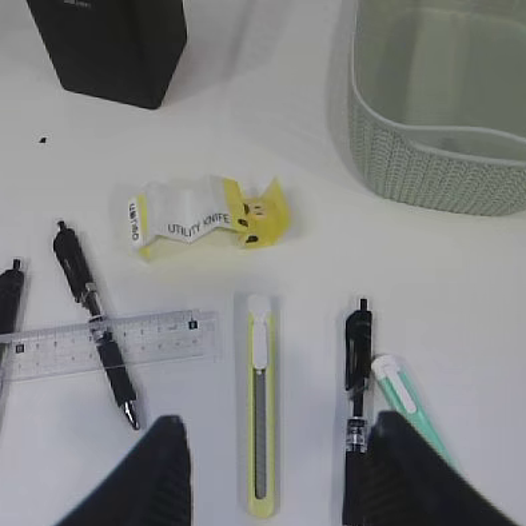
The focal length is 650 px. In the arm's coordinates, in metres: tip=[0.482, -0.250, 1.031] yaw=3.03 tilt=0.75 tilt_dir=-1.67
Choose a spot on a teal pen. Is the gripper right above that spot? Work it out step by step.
Teal pen: pixel (411, 405)
Spot straight below the gripper: (269, 488)
Offset right in the image ≈ 0.081 m
Offset up in the image ≈ 0.043 m
Image right, in the arm's axes = (cos(yaw), sin(yaw)) = (cos(3.03), sin(3.03)) = (-0.994, 0.111)
Image up, in the arm's axes = (-sin(yaw), cos(yaw)) = (-0.111, -0.994)
Move = offset right × image right + offset up × image up = 0.081 × (-0.994, 0.111) + 0.043 × (-0.111, -0.994) = (-0.085, -0.034) m
New position = tip + move = (0.482, -0.250) + (-0.085, -0.034) = (0.397, -0.284) m
Length of the move = √((-0.085)² + (-0.034)²) = 0.092 m
Lined up (within 0.02 m)? 0.092 ≥ 0.02, so no
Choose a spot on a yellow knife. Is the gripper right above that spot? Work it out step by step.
Yellow knife: pixel (260, 402)
Spot straight below the gripper: (269, 488)
Offset right in the image ≈ -0.004 m
Offset up in the image ≈ 0.047 m
Image right, in the arm's axes = (cos(yaw), sin(yaw)) = (cos(3.03), sin(3.03)) = (-0.994, 0.111)
Image up, in the arm's axes = (-sin(yaw), cos(yaw)) = (-0.111, -0.994)
Move = offset right × image right + offset up × image up = -0.004 × (-0.994, 0.111) + 0.047 × (-0.111, -0.994) = (-0.001, -0.047) m
New position = tip + move = (0.482, -0.250) + (-0.001, -0.047) = (0.481, -0.297) m
Length of the move = √((-0.001)² + (-0.047)²) = 0.047 m
Lined up (within 0.02 m)? 0.047 ≥ 0.02, so no
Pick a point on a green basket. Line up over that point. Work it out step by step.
Green basket: pixel (479, 95)
Spot straight below the gripper: (269, 488)
Offset right in the image ≈ 0.153 m
Offset up in the image ≈ 0.270 m
Image right, in the arm's axes = (cos(yaw), sin(yaw)) = (cos(3.03), sin(3.03)) = (-0.994, 0.111)
Image up, in the arm's axes = (-sin(yaw), cos(yaw)) = (-0.111, -0.994)
Move = offset right × image right + offset up × image up = 0.153 × (-0.994, 0.111) + 0.270 × (-0.111, -0.994) = (-0.182, -0.251) m
New position = tip + move = (0.482, -0.250) + (-0.182, -0.251) = (0.300, -0.501) m
Length of the move = √((-0.182)² + (-0.251)²) = 0.310 m
Lined up already (within 0.02 m)? 0.310 ≥ 0.02, so no
